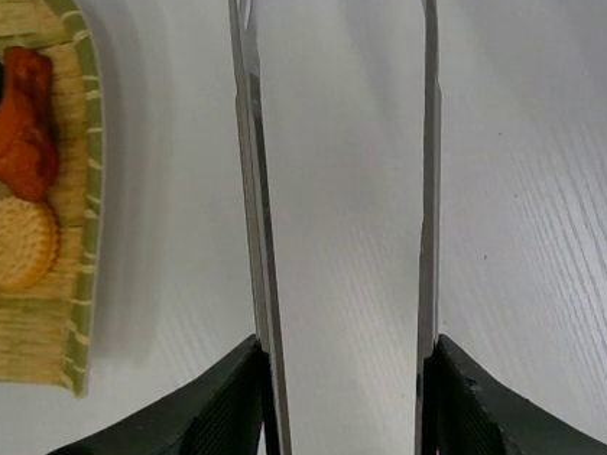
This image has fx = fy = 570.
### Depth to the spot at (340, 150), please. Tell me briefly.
The depth of the spot at (340, 150) is 275 millimetres.

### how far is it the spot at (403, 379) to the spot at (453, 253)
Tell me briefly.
From the spot at (403, 379) to the spot at (453, 253) it is 66 millimetres.

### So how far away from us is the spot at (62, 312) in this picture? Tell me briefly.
The spot at (62, 312) is at a depth of 289 millimetres.

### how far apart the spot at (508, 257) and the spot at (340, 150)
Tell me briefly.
Between the spot at (508, 257) and the spot at (340, 150), the distance is 94 millimetres.

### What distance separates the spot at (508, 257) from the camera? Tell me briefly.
In camera coordinates, the spot at (508, 257) has a depth of 255 millimetres.

